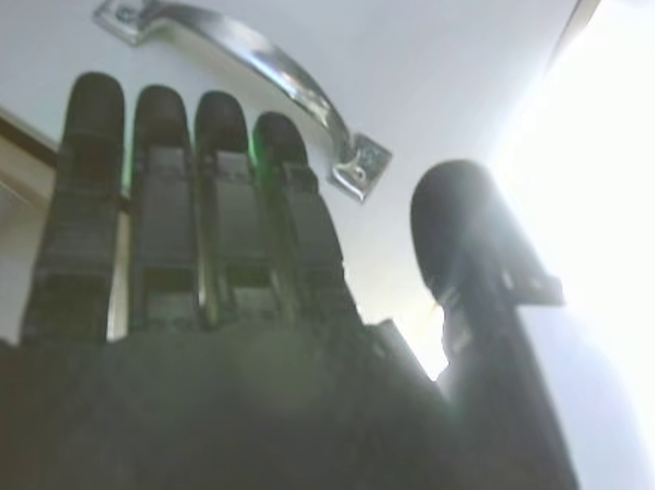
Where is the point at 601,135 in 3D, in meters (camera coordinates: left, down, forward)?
(-0.302, -0.121, 0.511)

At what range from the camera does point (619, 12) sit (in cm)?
54.6

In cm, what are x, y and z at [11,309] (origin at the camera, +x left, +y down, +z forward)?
(26.2, 5.4, 39.3)

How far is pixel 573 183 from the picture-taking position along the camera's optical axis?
495 mm

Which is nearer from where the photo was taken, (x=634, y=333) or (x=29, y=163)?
(x=29, y=163)

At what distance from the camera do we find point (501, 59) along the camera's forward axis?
11.08 inches

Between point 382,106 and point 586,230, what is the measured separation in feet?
1.128

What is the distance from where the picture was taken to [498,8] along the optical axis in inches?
11.30

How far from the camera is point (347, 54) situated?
0.845ft

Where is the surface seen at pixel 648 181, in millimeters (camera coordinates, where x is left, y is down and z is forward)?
(-361, -72, 516)

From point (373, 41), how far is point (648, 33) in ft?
1.580

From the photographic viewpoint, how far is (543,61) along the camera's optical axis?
0.943 ft

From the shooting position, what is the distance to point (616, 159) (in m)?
0.511

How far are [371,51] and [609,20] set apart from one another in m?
0.442

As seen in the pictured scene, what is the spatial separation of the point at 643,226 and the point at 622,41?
0.724 ft

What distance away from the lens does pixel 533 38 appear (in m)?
0.289

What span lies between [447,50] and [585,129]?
0.316m

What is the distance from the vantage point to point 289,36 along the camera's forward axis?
251 mm

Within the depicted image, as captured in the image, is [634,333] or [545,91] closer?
[545,91]

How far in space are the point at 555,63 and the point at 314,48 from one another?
0.498ft
